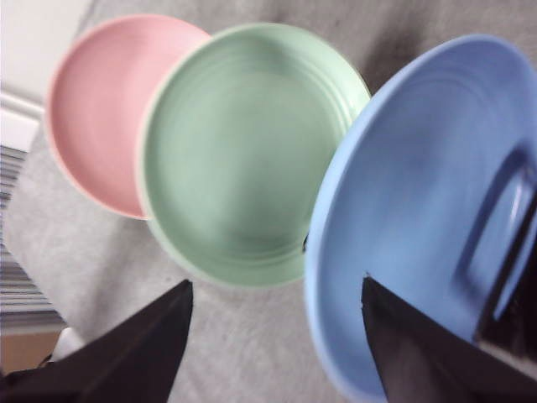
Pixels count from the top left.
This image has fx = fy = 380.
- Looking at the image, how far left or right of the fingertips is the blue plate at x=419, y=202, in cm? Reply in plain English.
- Probably 8.4 cm to the right.
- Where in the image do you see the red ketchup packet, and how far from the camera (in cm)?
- No red ketchup packet in view, so I can't say.
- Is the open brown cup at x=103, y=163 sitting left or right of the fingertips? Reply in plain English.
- No open brown cup in view, so I can't say.
